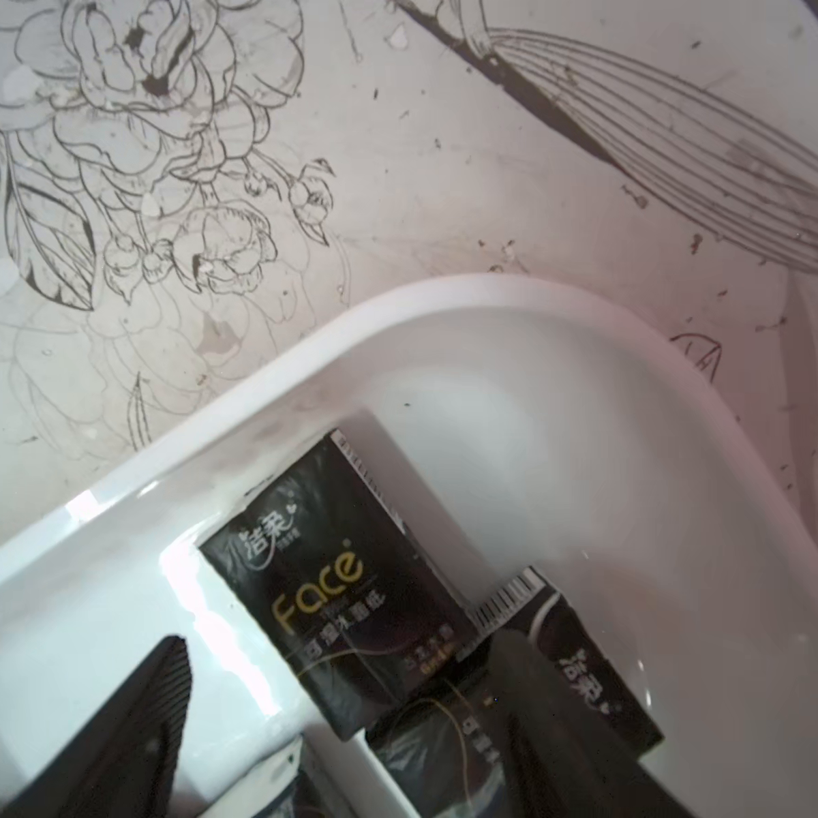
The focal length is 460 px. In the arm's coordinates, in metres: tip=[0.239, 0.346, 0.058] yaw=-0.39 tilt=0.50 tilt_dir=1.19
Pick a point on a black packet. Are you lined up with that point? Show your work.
Black packet: at (317, 557)
Going straight down, the gripper lands at: (344, 611)
Error right in the picture ~ -0.008 m
Error up in the picture ~ 0.013 m
Picture right, in the arm's axes = (cos(yaw), sin(yaw)) = (cos(-0.39), sin(-0.39)) = (0.925, -0.380)
Picture up, in the arm's axes = (-sin(yaw), cos(yaw)) = (0.380, 0.925)
Move = error right * picture right + error up * picture up = -0.008 * (0.925, -0.380) + 0.013 * (0.380, 0.925) = (-0.002, 0.015) m
New position = tip + move = (0.239, 0.346) + (-0.002, 0.015) = (0.237, 0.361) m
Length of the move = sqrt((-0.002)**2 + 0.015**2) = 0.015 m
Lined up (within 0.02 m)? 0.015 < 0.02, so yes
